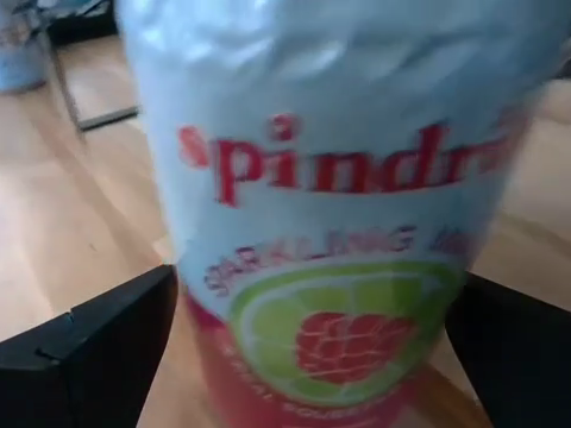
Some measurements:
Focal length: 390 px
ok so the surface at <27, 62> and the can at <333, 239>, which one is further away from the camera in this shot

Farther: the surface at <27, 62>

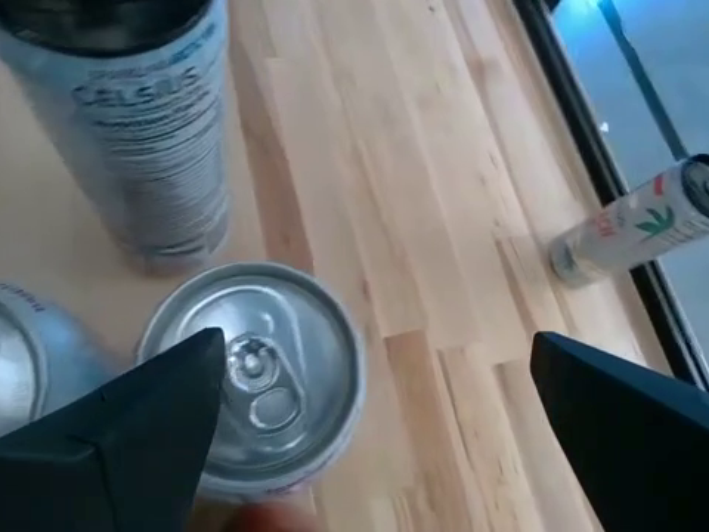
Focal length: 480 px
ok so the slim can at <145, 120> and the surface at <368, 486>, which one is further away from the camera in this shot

Farther: the surface at <368, 486>

